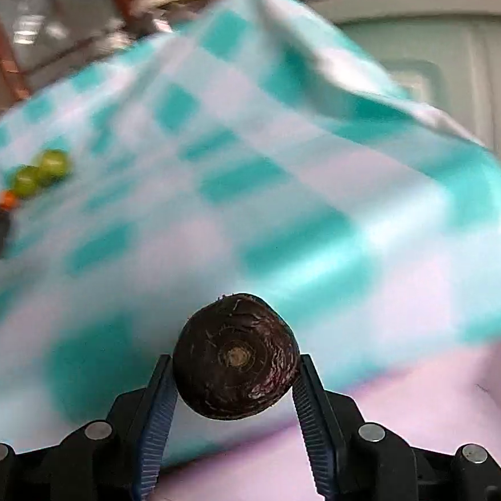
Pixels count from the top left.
**Any idea how wide the dark wrinkled fruit @ (237, 352) is? Reply in plain English.**
In reality, the dark wrinkled fruit @ (237, 352) is 4.1 cm wide.

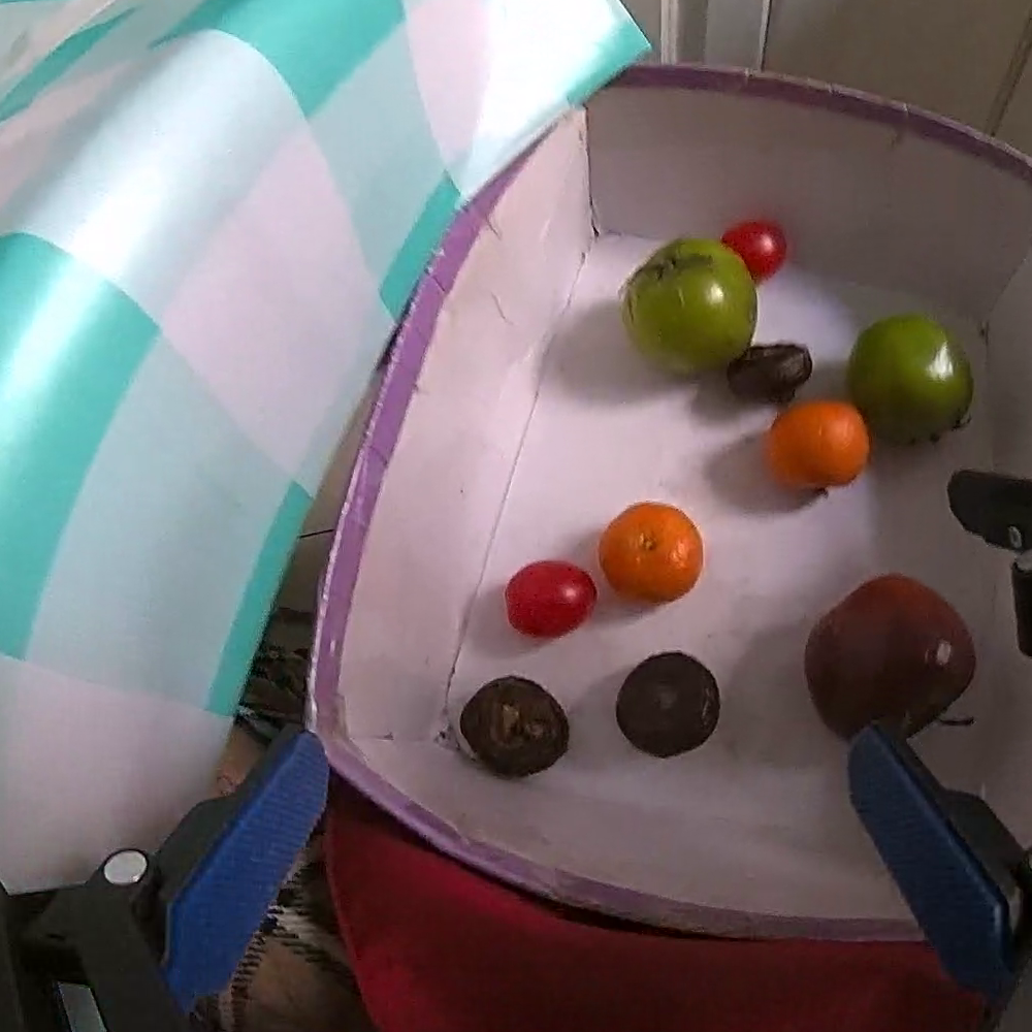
**Any idea how wide the tangerine @ (652, 543) is? Reply in plain English.**
In reality, the tangerine @ (652, 543) is 3.8 cm wide.

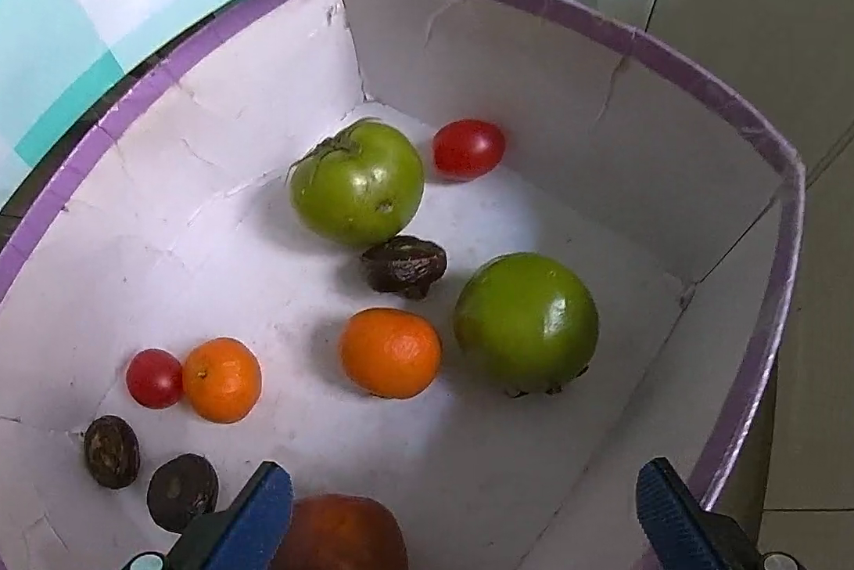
**Any idea how wide the large round green fruit @ (526, 319) is? Reply in plain English.**
In reality, the large round green fruit @ (526, 319) is 6.5 cm wide.

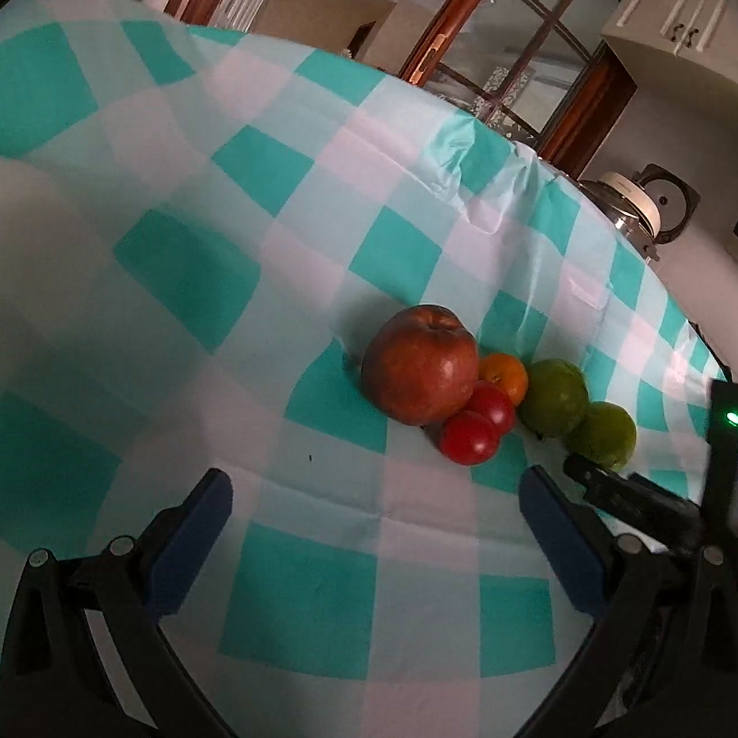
**Any idea how wide the big red-brown fruit @ (420, 365) is? Reply in plain English.**
In reality, the big red-brown fruit @ (420, 365) is 6.1 cm wide.

